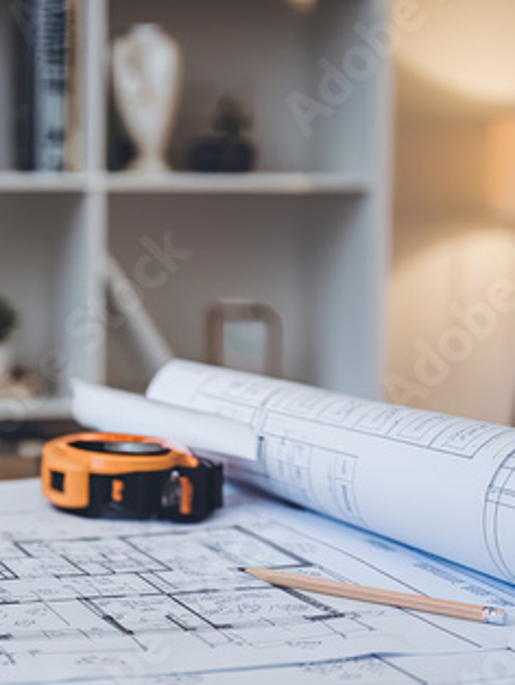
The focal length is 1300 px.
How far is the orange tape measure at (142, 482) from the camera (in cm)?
87.4
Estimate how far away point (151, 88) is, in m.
2.32
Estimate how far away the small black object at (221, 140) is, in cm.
238.7
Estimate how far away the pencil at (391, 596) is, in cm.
68.5
